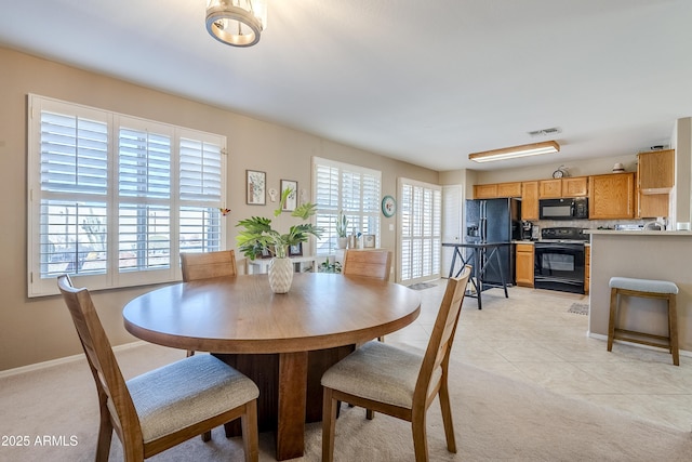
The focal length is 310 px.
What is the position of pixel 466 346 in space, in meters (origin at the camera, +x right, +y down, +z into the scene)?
(1.11, 1.07, 2.83)

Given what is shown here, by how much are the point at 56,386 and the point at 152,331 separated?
69.8 inches

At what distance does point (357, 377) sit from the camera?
51.0 inches

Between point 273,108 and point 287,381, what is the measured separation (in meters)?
2.78

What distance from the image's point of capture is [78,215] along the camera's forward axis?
2426 millimetres

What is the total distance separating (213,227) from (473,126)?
3.21 m

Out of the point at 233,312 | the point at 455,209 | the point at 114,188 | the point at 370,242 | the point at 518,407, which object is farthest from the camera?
the point at 455,209

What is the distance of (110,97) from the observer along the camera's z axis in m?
2.57

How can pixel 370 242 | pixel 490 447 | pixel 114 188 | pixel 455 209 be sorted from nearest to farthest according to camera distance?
pixel 490 447 < pixel 114 188 < pixel 370 242 < pixel 455 209

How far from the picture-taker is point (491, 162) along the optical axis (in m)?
5.73

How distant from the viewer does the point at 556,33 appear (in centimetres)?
193

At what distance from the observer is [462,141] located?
172 inches

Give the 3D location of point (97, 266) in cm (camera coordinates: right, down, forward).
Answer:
(-204, 29, 252)

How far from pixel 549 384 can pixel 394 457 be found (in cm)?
140

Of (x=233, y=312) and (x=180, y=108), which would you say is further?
(x=180, y=108)

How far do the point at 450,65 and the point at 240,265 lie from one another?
2.74m

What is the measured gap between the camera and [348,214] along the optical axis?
4703 mm

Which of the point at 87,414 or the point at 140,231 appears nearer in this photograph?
the point at 87,414

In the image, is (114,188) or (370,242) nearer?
(114,188)

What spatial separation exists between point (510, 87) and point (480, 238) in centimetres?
384

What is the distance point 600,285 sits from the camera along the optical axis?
10.0 feet

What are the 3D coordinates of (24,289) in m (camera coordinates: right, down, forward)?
(-2.36, 0.43, 2.25)

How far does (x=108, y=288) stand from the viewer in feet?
8.48
